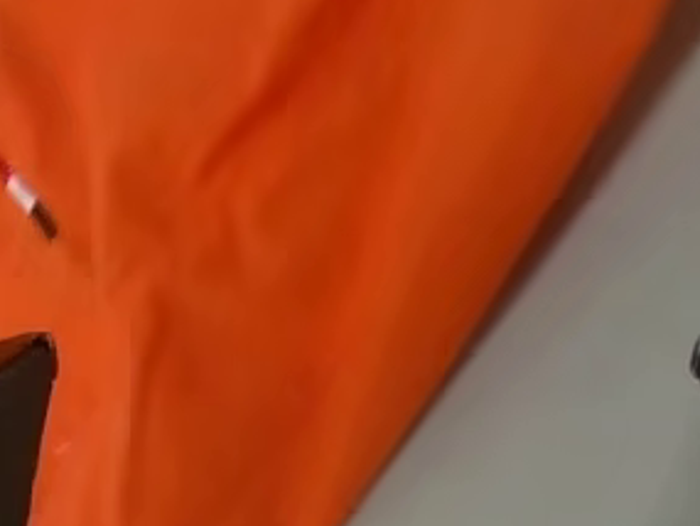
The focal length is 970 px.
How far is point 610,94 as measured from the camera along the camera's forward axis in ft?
0.419

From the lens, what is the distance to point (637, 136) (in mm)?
145

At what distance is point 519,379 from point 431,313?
21mm

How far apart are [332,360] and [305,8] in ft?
0.176

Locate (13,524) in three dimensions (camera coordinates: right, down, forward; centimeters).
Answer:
(-3.0, 2.4, 8.4)

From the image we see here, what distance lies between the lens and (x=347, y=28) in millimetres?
149

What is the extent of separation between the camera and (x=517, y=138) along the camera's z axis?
0.129 meters

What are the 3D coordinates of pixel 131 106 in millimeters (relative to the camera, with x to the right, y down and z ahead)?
(-36, -26, 160)

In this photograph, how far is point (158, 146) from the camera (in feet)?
0.505

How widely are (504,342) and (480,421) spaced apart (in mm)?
13

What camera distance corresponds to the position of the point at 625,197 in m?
0.144

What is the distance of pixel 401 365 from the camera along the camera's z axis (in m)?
0.139

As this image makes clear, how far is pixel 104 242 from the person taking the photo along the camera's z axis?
15.5cm

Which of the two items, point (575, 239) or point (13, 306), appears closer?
point (575, 239)

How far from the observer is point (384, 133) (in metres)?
0.146

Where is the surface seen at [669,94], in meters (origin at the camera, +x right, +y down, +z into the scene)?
(0.046, -0.024, 0.143)

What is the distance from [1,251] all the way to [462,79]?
4.26 inches

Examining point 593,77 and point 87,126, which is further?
point 87,126

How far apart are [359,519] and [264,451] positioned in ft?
0.071
